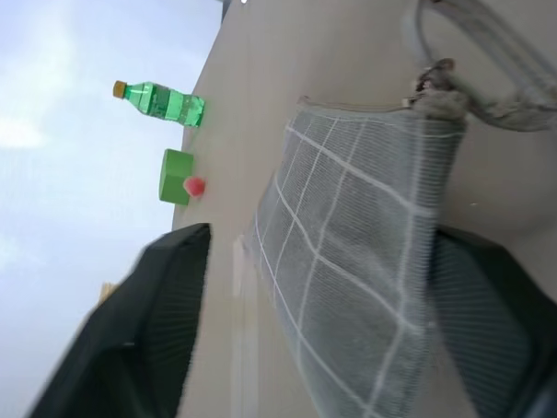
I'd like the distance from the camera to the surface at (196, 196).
605 millimeters.
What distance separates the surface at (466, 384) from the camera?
75 millimeters.
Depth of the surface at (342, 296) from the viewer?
115 millimeters.
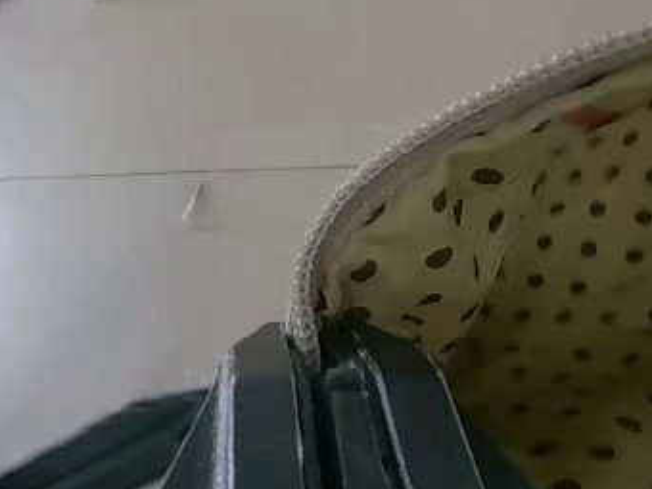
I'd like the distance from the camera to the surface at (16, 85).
517 millimeters.
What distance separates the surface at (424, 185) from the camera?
93 millimeters.
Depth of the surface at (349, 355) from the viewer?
80 millimeters.
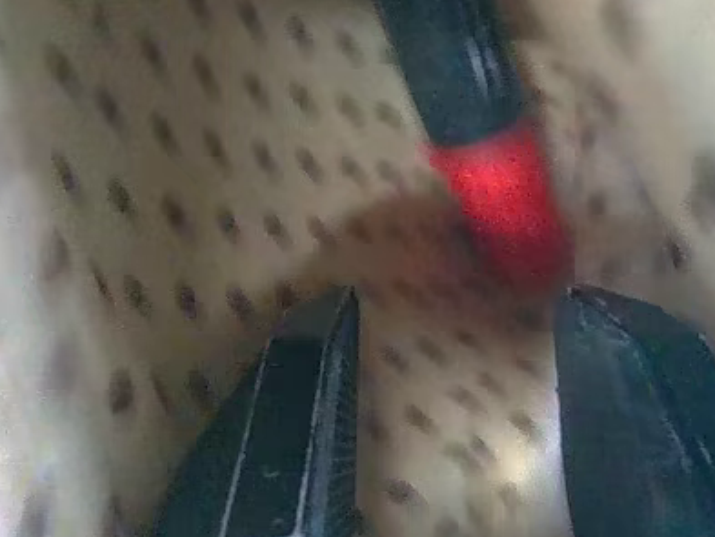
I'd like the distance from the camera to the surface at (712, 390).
66 millimeters.
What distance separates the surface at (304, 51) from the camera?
107 millimeters.
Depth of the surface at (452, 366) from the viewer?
109 millimeters.
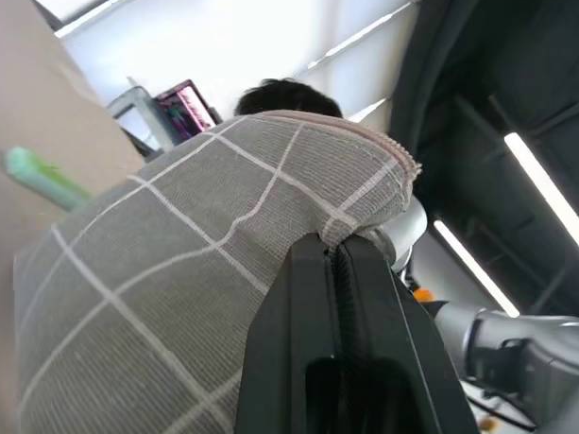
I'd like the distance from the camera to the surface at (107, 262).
119 millimeters.
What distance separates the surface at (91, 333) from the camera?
100 millimeters.
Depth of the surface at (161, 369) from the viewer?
87 millimeters.
